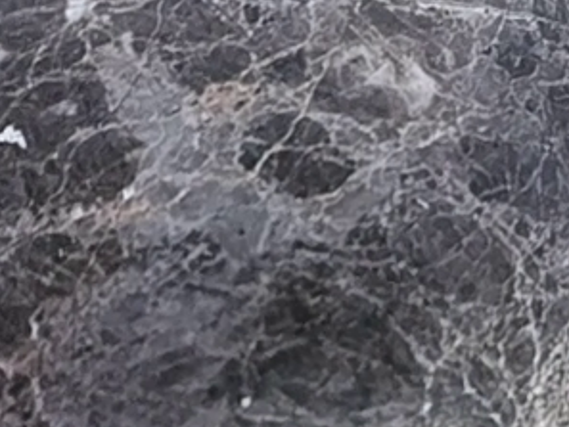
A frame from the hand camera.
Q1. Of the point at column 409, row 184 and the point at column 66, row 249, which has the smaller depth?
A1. The closer one is the point at column 66, row 249.

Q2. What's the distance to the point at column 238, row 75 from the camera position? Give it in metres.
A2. 0.112 meters or so.

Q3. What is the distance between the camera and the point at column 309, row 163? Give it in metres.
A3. 0.113 meters, roughly.

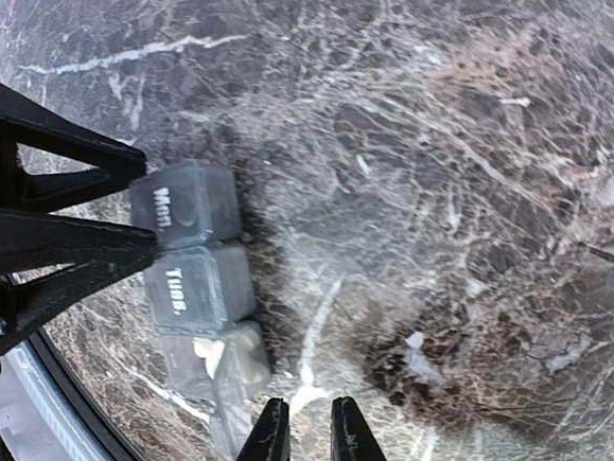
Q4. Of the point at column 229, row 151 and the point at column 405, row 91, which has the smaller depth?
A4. The closer one is the point at column 405, row 91.

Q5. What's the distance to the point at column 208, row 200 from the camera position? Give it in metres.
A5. 0.114 meters or so.

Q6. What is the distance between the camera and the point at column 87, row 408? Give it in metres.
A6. 0.215 meters, roughly.

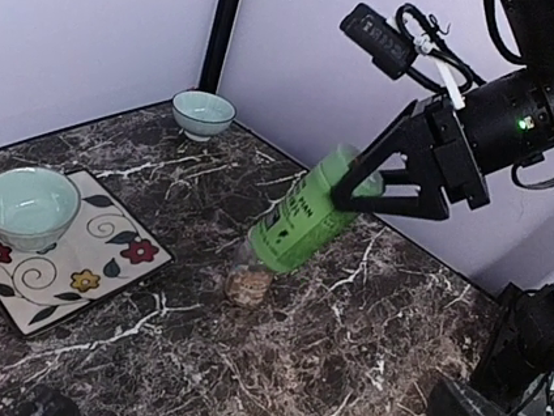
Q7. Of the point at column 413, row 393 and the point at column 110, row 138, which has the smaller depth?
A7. The closer one is the point at column 413, row 393.

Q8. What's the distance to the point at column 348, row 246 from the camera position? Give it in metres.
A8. 0.659 meters or so.

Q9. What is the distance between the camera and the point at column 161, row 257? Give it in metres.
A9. 0.518 meters, roughly.

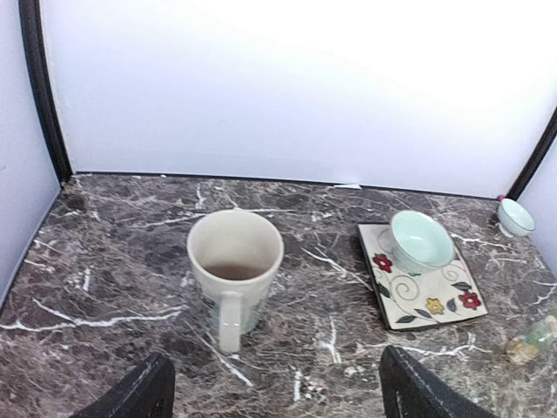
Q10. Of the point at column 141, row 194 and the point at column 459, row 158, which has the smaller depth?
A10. The closer one is the point at column 141, row 194.

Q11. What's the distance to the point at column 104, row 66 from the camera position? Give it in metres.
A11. 0.431 meters or so.

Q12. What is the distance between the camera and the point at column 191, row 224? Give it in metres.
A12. 0.477 meters, roughly.

